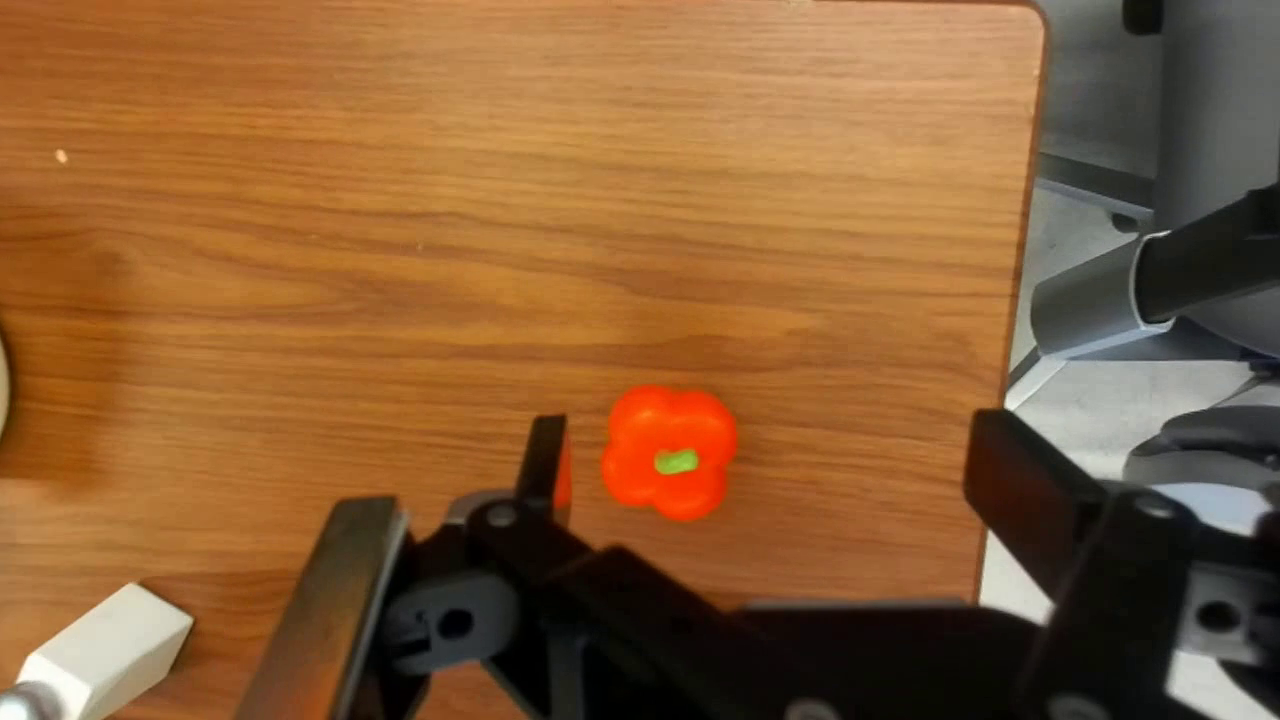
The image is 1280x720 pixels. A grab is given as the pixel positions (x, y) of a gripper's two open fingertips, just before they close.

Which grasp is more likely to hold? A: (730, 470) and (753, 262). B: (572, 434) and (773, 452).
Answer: B

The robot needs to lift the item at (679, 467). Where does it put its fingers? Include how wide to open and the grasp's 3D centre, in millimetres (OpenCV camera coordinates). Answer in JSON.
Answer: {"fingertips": [[585, 426], [757, 454]], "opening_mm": 71, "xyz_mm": [11, 32, 298]}

